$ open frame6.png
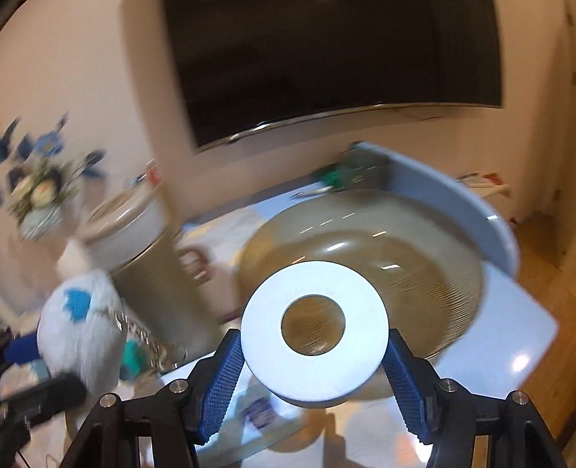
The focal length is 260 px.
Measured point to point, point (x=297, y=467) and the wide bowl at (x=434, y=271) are 27.5 cm apart.
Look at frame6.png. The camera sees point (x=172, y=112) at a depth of 43.4 cm.
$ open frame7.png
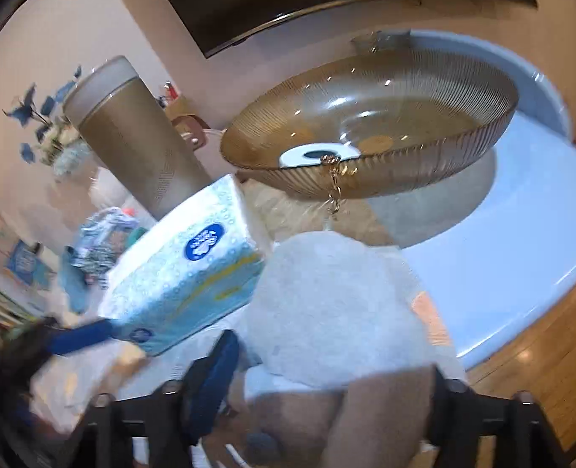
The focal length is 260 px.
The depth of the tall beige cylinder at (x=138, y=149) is 17.3 cm.
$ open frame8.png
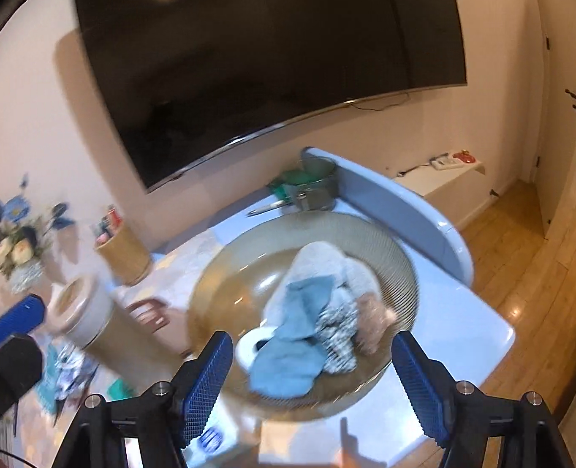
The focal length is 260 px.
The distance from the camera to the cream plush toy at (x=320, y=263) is 31.7 cm.
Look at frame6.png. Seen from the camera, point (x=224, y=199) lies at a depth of 57.4 cm.
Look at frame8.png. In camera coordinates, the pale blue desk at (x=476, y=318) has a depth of 24.9 cm.
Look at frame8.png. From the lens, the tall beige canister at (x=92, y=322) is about 16.2 cm away.
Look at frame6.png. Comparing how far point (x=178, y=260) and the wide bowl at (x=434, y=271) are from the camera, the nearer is point (x=178, y=260).
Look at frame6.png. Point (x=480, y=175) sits 83.1 cm from the camera.
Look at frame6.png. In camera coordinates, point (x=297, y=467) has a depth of 15.4 cm.
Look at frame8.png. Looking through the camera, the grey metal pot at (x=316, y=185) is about 42.5 cm away.
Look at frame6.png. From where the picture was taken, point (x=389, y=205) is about 34.8 cm away.
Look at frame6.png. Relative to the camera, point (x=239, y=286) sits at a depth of 25.9 cm.
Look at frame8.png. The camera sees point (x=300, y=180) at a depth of 56.8 cm.
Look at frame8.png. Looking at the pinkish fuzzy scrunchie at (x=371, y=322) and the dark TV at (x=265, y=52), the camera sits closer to the pinkish fuzzy scrunchie.
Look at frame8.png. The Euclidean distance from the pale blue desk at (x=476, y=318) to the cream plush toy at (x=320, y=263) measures 21.6 cm.
